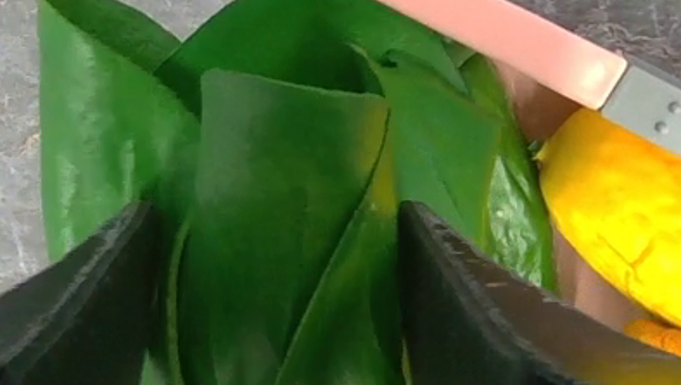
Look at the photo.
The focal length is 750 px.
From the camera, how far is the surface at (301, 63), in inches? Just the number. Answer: 5.0
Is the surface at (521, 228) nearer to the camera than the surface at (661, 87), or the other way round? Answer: surface at (661, 87)
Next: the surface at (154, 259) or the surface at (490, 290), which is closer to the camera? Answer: surface at (490, 290)
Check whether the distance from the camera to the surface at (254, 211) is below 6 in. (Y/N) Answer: Y
